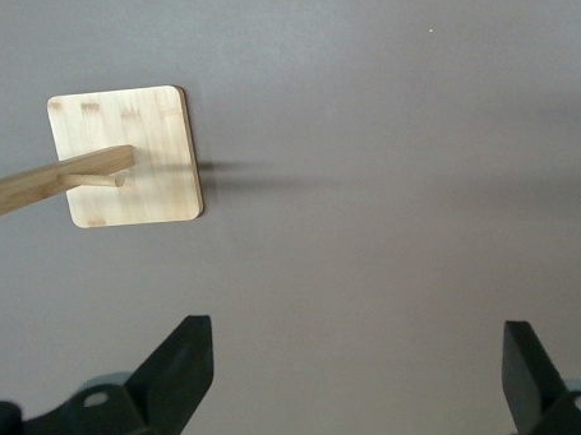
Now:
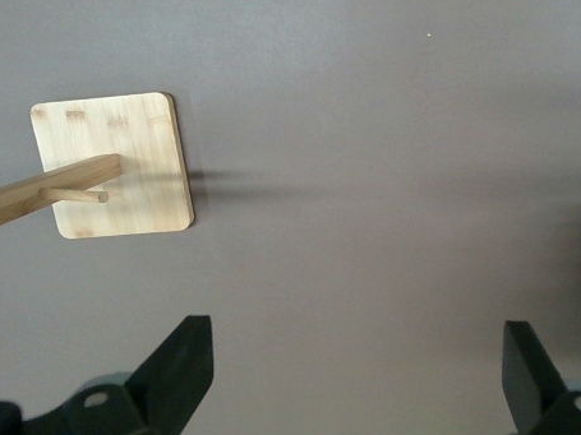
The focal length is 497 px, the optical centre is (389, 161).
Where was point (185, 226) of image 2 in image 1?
[195, 216]
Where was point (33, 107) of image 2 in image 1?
[50, 100]
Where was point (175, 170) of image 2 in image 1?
[185, 161]
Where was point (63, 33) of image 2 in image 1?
[79, 29]
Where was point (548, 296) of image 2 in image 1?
[547, 286]
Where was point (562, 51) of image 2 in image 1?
[560, 46]
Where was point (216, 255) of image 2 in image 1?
[224, 245]
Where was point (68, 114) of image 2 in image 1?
[83, 106]
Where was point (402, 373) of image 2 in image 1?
[405, 361]
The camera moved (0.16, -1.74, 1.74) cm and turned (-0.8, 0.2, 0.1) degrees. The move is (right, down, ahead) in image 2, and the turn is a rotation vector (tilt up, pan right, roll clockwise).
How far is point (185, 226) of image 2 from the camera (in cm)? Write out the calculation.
In image 1: (195, 216)
Lens distortion: small
With the camera's turn undone = (195, 216) rotated by (0.8, -0.2, -0.1) degrees = (193, 209)
Parallax in y = 209 - 226 = -17 px
Pixels from centre = 209 - 161 = 48 px
Depth = (focal length · move down - pixels from centre · move ahead) / parallax = (497 · (-1.74) - 48 · 1.74) / (-17) = (-864.78 - 83.52) / (-17) = -948.3 / (-17) = 55.8 cm
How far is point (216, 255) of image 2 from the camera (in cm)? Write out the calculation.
In image 1: (224, 245)
Lens distortion: small
With the camera's turn undone = (224, 245) rotated by (0.8, -0.2, -0.1) degrees = (223, 238)
Parallax in y = 238 - 255 = -17 px
Pixels from centre = 238 - 161 = 77 px
Depth = (focal length · move down - pixels from centre · move ahead) / parallax = (497 · (-1.74) - 77 · 1.74) / (-17) = (-864.78 - 133.98) / (-17) = -998.76 / (-17) = 58.8 cm
